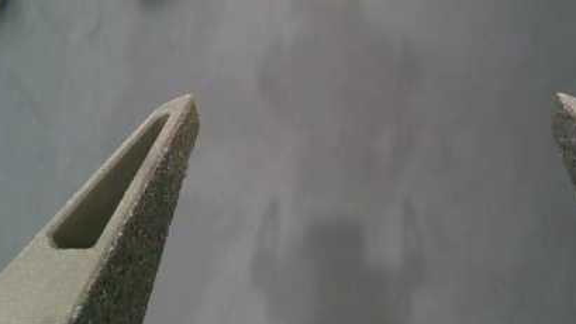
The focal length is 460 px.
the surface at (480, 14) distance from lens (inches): 14
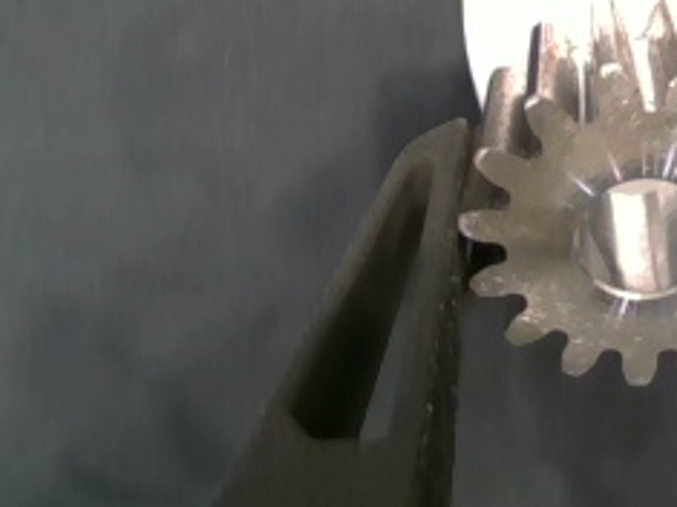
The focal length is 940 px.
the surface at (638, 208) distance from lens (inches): 4
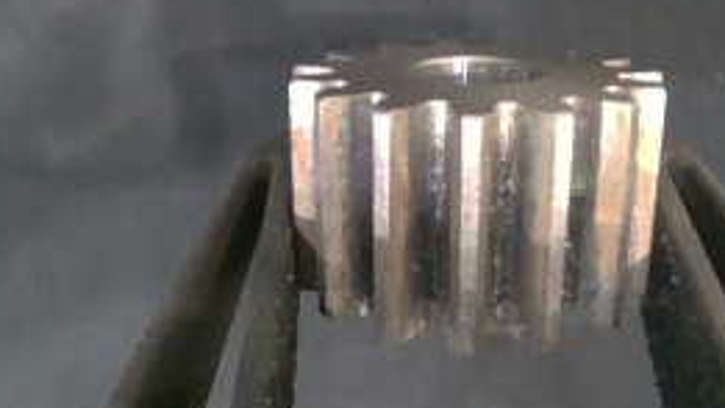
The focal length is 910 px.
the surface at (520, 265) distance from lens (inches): 4
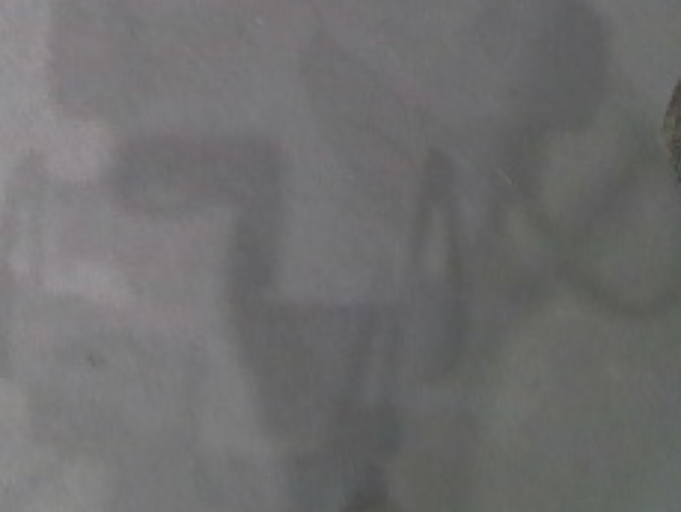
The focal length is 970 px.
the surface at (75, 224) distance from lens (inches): 10
